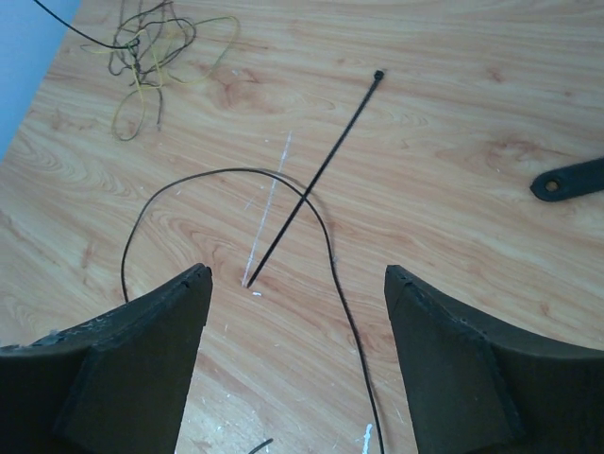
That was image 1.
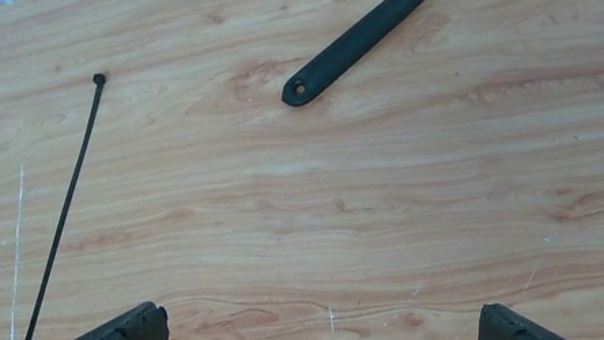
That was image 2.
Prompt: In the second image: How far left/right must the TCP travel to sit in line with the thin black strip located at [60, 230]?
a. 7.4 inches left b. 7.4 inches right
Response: a

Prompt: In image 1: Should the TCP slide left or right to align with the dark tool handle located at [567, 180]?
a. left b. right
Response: b

